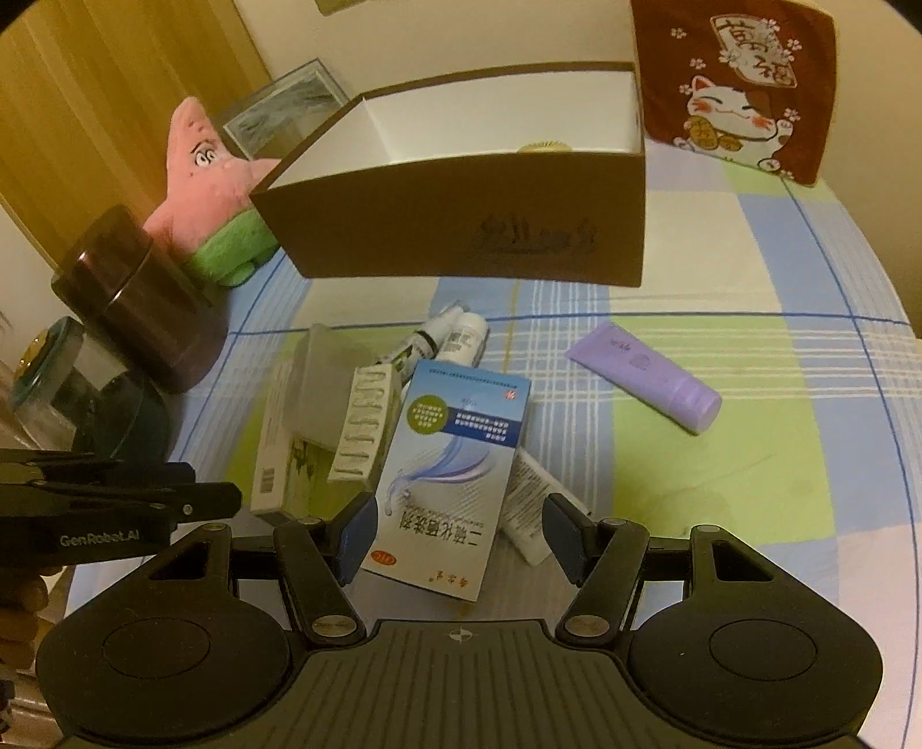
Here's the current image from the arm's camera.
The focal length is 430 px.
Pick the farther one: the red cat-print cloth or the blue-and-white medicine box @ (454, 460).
the red cat-print cloth
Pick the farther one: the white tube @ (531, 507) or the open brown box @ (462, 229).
the open brown box
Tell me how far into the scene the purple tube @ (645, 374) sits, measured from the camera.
roughly 25.0 centimetres
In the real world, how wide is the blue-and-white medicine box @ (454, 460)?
roughly 6.3 centimetres
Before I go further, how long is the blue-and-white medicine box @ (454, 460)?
roughly 11.6 centimetres
